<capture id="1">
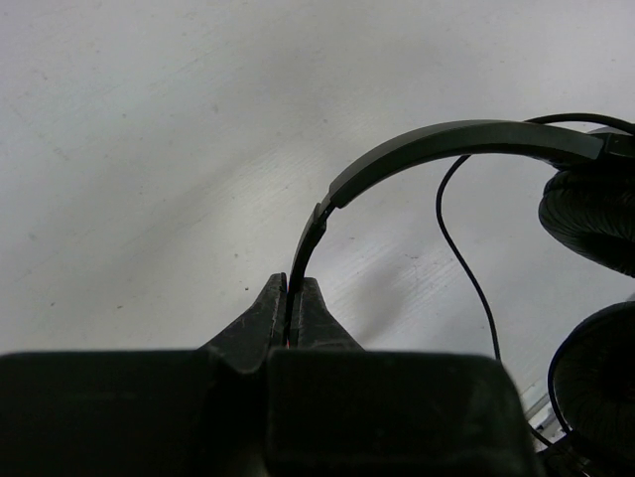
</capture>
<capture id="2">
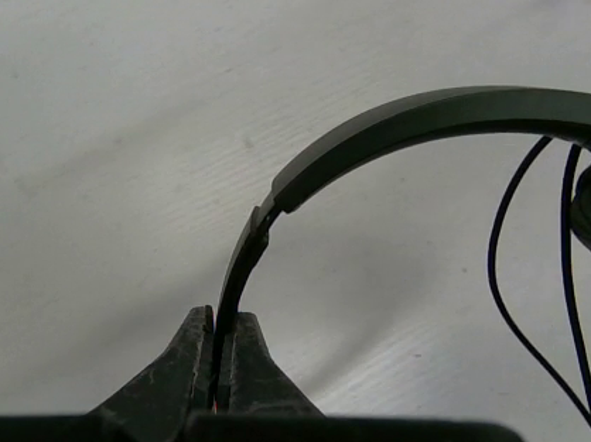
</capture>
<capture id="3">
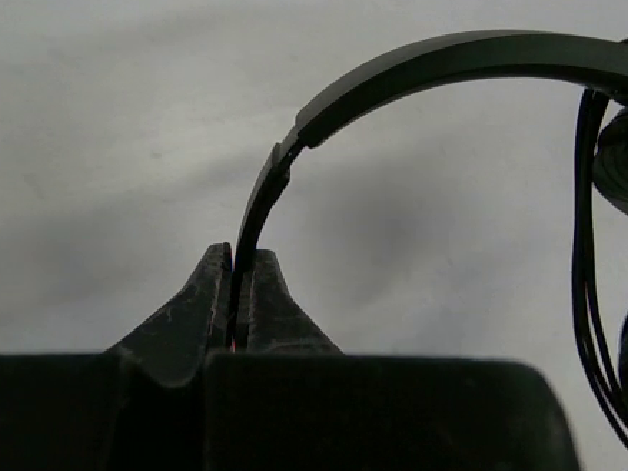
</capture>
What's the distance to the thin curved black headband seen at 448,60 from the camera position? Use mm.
112
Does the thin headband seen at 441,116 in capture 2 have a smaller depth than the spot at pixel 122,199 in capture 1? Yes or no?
Yes
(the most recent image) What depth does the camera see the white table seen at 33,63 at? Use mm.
229
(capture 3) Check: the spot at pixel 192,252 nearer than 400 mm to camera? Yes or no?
Yes
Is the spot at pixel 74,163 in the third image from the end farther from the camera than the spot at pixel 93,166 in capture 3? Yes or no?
Yes
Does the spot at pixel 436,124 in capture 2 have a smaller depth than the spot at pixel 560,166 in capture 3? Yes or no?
Yes
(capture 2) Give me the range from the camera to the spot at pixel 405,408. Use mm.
307
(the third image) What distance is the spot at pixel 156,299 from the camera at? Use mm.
252
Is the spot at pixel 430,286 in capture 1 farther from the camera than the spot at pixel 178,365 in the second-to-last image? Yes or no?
Yes
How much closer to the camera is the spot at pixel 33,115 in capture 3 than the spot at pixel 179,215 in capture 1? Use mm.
72
